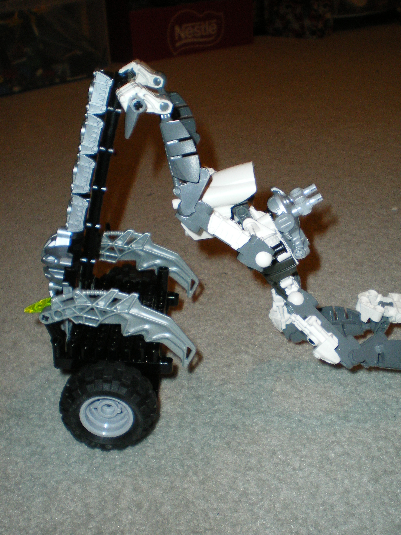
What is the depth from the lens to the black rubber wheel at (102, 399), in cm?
38.0
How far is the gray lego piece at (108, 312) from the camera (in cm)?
37.3
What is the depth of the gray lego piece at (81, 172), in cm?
37.1
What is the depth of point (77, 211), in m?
0.38
